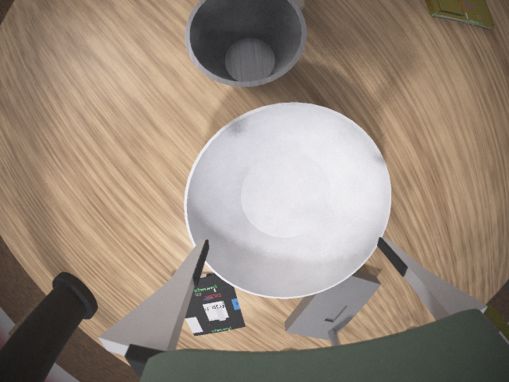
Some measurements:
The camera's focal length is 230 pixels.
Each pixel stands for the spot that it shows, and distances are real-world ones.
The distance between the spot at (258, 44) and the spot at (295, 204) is 15.1 centimeters.
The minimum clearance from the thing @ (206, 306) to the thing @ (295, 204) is 4.4 centimeters.
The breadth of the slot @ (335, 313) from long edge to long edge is 1.5 centimeters.
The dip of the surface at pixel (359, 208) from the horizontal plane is 43 deg.
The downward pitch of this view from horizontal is 72 deg.
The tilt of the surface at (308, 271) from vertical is 36 deg.
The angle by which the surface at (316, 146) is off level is 30 deg.
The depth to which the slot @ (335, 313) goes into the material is 0.4 centimeters.
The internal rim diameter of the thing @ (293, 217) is 16.2 centimeters.
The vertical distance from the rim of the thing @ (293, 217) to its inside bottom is 4.6 centimeters.
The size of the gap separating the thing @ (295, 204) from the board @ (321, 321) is 2.2 centimeters.
